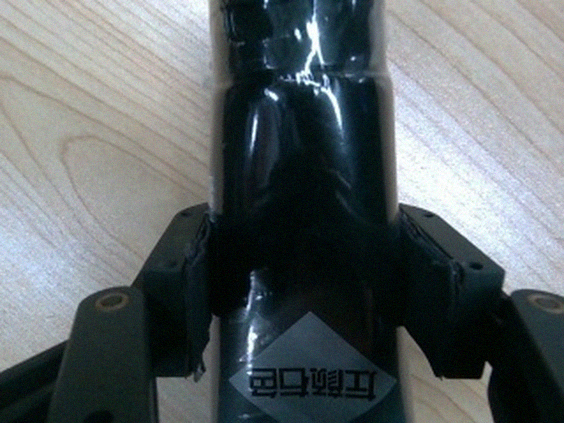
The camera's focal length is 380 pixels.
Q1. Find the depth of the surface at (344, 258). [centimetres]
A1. 7.7

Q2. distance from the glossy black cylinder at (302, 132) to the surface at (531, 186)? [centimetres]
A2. 7.6

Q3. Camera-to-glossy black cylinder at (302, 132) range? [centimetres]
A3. 7.5

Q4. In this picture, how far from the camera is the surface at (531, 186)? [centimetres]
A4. 11.0

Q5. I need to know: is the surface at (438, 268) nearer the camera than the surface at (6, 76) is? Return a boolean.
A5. true

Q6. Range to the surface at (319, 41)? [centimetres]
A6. 7.4

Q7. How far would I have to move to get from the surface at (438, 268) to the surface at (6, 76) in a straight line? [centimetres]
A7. 12.3

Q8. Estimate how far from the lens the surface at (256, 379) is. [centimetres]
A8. 7.8

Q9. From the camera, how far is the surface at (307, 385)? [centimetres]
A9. 7.8

